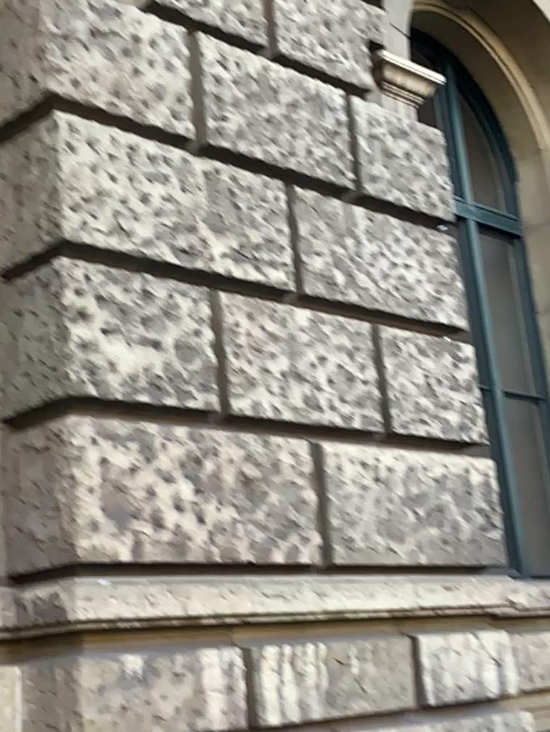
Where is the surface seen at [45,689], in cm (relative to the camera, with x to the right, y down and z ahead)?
(-67, 95, 353)

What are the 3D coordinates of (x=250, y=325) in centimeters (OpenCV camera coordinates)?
(-9, -14, 431)

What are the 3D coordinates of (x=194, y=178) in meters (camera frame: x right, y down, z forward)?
(-0.29, -0.67, 4.28)

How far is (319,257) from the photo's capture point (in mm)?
4692

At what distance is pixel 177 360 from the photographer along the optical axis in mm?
3997

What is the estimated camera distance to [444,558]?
4.80 m

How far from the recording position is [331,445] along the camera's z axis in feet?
14.7

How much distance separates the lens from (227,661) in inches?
152

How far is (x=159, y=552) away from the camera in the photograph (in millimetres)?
3727

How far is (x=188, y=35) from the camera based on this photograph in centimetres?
444

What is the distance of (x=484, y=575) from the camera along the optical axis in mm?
5001

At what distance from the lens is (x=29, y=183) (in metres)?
3.90
